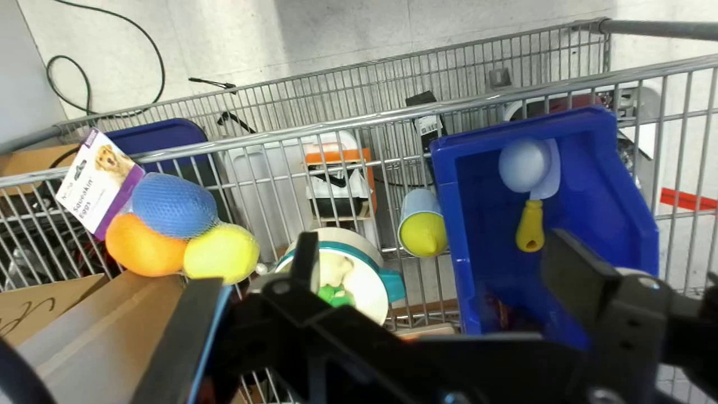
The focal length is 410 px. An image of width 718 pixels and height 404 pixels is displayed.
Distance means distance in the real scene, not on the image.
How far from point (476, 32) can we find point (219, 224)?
84.4 centimetres

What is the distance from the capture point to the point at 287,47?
1.06 metres

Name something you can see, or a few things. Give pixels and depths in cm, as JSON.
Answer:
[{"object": "pale cream toy", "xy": [336, 270], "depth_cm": 44.9}, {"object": "yellow handle", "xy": [530, 228], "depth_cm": 40.5}]

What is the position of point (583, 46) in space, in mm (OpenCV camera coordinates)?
(534, -367, 974)

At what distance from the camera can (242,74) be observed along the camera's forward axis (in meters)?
1.10

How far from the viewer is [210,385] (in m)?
0.09

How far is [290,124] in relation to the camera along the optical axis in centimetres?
110.2

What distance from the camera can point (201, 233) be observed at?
0.43 metres

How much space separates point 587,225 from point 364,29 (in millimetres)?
826

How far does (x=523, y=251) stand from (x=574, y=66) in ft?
2.52

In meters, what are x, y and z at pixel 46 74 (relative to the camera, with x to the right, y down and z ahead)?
(-0.852, -0.350, 1.127)

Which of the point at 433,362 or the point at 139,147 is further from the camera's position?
the point at 139,147

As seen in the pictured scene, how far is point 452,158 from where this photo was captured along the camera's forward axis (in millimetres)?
342

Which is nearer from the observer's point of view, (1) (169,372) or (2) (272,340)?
(1) (169,372)

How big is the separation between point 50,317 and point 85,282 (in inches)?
2.35

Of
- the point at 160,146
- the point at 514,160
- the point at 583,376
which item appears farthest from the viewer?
the point at 160,146

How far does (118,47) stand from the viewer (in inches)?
42.75

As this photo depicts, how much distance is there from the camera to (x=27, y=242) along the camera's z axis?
1.994ft
